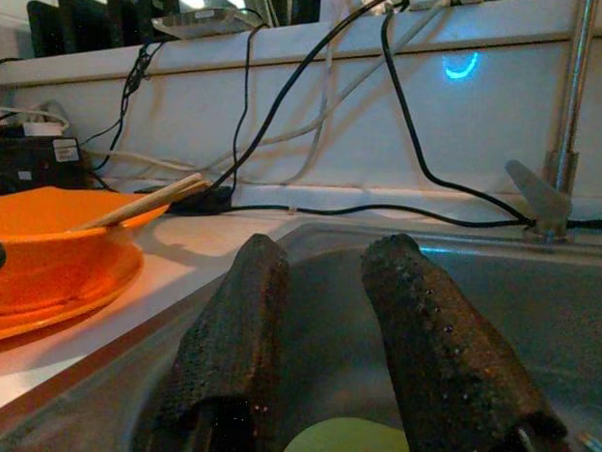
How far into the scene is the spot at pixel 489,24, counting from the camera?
39.3 cm
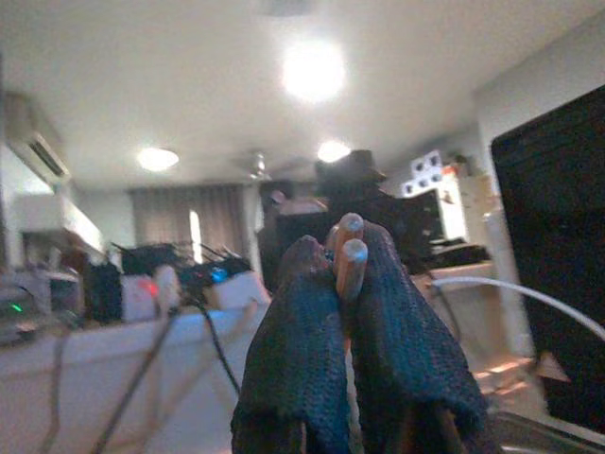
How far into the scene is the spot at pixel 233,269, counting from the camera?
54.6 cm
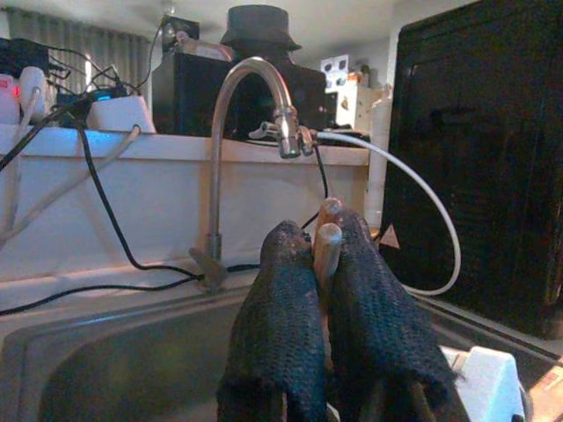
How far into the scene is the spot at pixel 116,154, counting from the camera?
47.0 cm
